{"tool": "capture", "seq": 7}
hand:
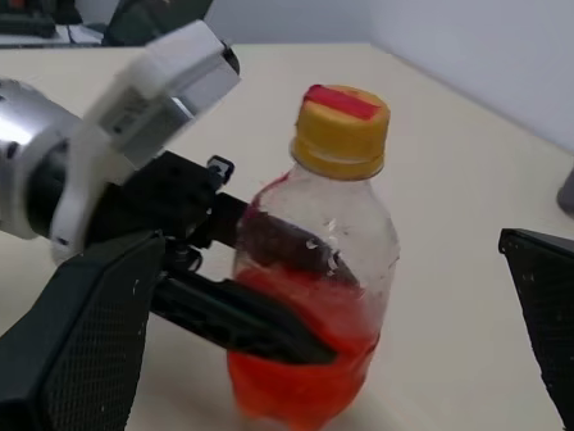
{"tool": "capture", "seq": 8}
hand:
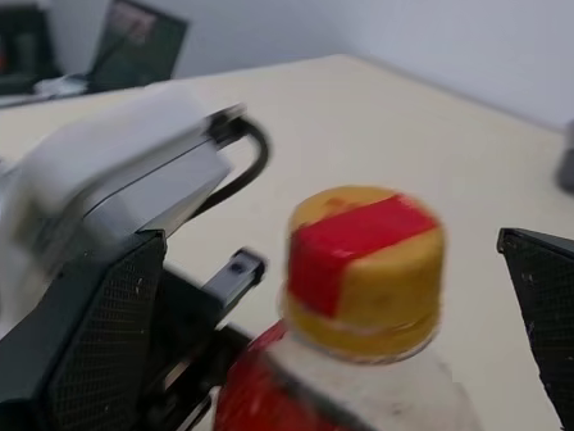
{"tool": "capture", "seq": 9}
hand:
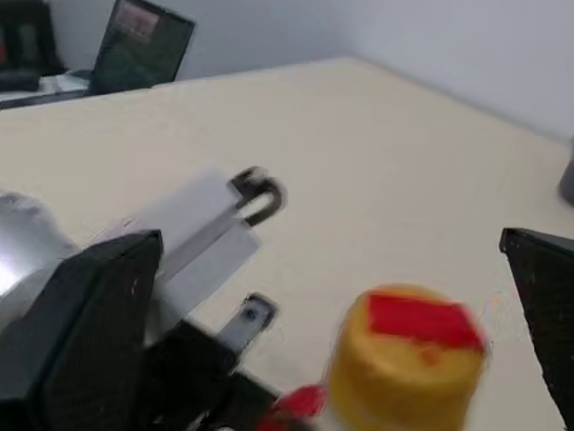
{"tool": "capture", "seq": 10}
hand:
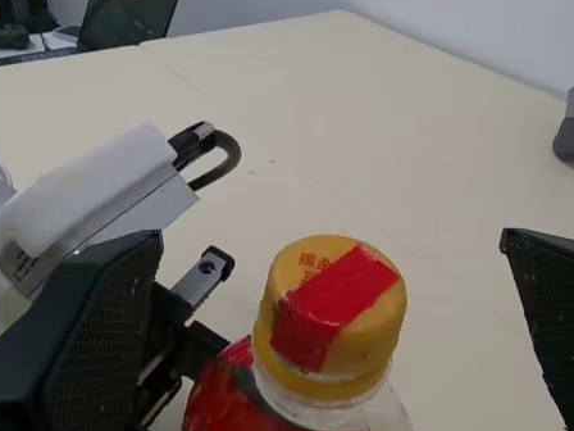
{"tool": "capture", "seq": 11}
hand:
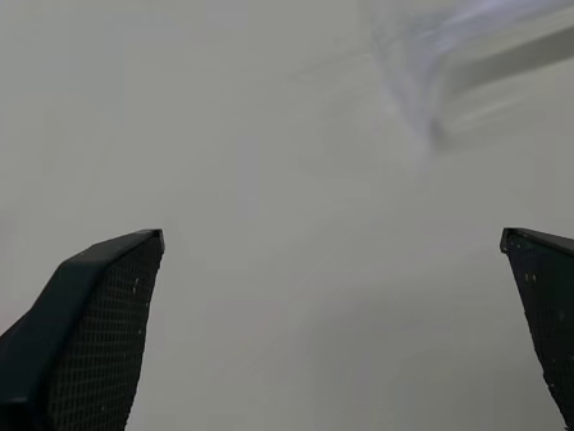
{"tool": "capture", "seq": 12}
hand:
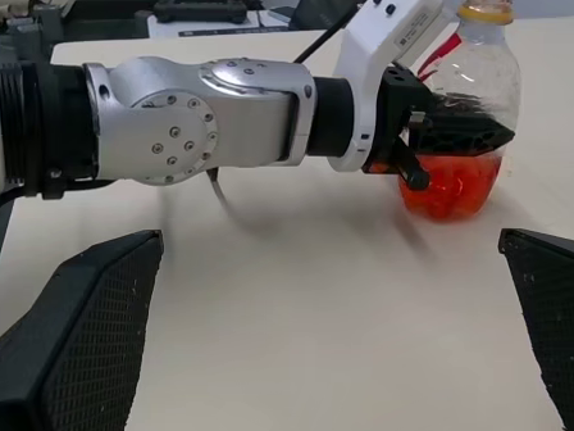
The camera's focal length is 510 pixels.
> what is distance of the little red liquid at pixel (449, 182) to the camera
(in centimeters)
Approx. 33.6cm
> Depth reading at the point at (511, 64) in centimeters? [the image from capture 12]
Approx. 31.6cm
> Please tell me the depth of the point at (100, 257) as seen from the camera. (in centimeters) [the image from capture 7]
Approx. 7.9cm
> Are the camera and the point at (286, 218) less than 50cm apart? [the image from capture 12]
Yes
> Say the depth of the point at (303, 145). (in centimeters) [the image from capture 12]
Approx. 28.8cm
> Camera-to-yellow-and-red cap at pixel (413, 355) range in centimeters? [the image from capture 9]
Approx. 9.1cm
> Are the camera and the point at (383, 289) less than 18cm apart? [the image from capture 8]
Yes
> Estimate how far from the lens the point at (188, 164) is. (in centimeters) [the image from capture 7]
Approx. 22.2cm
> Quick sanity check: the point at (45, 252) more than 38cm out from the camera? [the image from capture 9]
No
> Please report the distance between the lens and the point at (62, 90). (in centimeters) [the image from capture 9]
Approx. 99.1cm
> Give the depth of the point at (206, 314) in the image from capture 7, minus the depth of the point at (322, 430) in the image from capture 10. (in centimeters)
6.4cm
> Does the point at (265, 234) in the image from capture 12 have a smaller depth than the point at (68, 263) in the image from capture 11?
No
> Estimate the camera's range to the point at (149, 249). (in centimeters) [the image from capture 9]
Approx. 9.3cm
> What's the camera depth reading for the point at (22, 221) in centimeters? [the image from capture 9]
Approx. 17.6cm
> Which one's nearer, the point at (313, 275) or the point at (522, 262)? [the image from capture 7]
The point at (522, 262)
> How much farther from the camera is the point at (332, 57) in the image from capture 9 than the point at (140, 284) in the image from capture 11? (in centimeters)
81.7cm
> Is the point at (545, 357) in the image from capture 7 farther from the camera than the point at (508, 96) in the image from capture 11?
No
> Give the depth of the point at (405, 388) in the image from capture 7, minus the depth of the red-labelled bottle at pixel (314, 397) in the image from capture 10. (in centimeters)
19.2cm
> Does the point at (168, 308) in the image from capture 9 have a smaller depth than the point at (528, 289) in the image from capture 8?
No
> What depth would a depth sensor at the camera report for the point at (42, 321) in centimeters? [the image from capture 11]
Approx. 6.4cm
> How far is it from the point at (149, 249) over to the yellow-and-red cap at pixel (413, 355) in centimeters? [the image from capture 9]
Approx. 5.1cm
